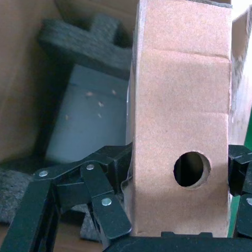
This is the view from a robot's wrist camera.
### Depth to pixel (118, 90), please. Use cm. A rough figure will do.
49 centimeters.

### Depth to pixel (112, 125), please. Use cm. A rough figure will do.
49 centimeters.

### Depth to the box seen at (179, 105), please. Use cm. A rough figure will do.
12 centimeters.

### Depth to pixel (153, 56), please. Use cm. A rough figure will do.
12 centimeters.

